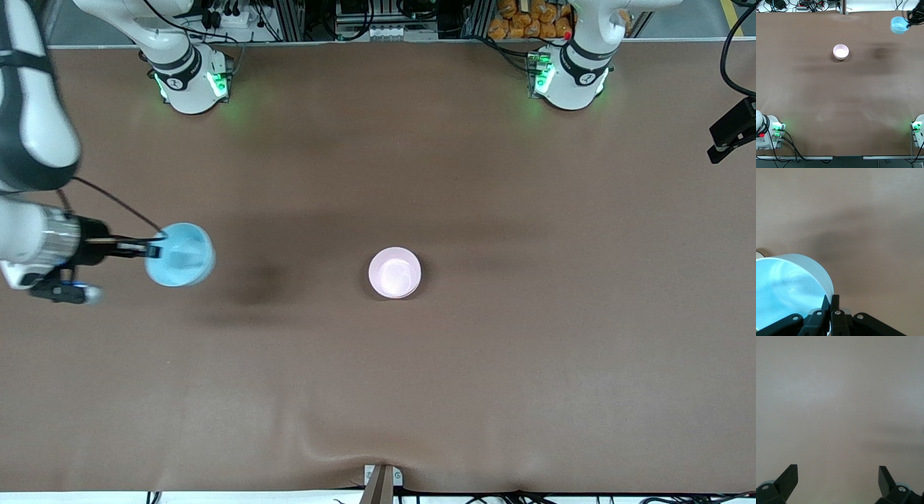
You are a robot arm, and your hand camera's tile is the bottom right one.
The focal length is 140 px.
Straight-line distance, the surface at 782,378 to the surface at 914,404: 63.9 cm.
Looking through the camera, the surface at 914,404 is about 62.5 cm away.
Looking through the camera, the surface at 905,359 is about 60.9 cm away.
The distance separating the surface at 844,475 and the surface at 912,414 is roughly 44.7 cm.
